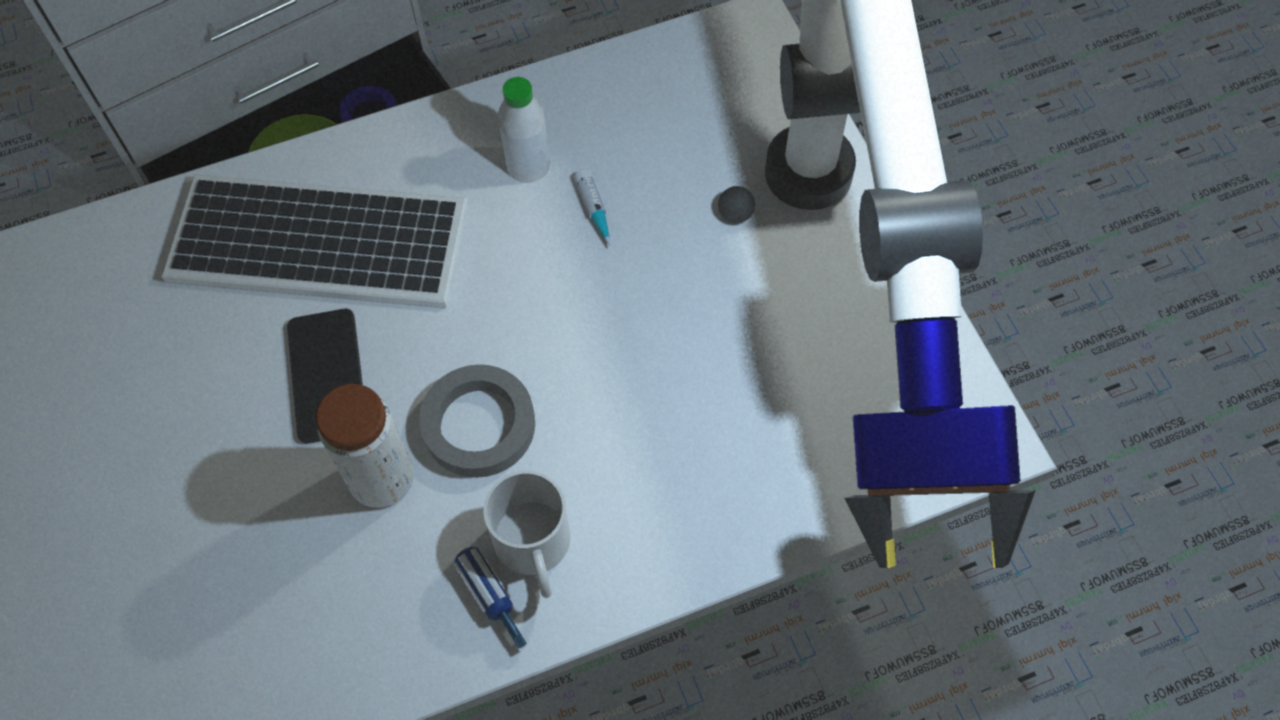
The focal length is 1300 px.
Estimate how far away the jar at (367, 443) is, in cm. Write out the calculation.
True size: about 6.1 cm
Edges: (333, 461), (397, 429)
Size in the image = sqrt((397 - 333)^2 + (461 - 429)^2) = 72 px
Distance = focal length * true size / size in the image = 1300 * 6.1 / 72 = 110.1 cm
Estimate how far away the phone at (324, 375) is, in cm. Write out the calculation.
True size: about 6.9 cm
Edges: (292, 379), (361, 372)
Size in the image = sqrt((361 - 292)^2 + (379 - 372)^2) = 69 px
Distance = focal length * true size / size in the image = 1300 * 6.9 / 69 = 130.0 cm
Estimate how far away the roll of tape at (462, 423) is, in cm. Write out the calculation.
True size: about 10.9 cm
Edges: (422, 434), (532, 407)
Size in the image = sqrt((532 - 422)^2 + (434 - 407)^2) = 113 px
Distance = focal length * true size / size in the image = 1300 * 10.9 / 113 = 125.4 cm
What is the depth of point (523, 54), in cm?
265.3
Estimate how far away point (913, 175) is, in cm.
100.2
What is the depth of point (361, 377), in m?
1.303
